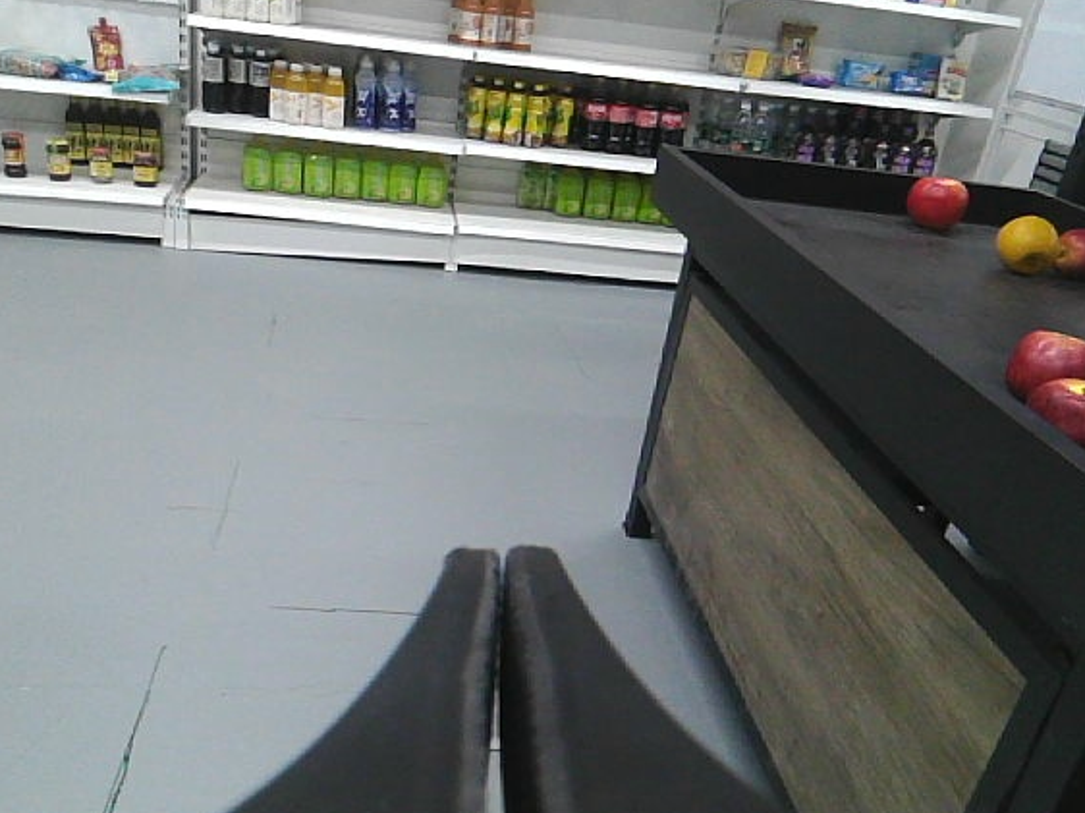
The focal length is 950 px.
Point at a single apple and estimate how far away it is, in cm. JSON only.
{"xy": [937, 203], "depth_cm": 161.3}
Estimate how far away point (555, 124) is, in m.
3.363
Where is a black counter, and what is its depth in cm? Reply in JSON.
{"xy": [892, 315], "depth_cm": 93.7}
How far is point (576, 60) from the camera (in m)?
3.227
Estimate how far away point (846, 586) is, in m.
1.086
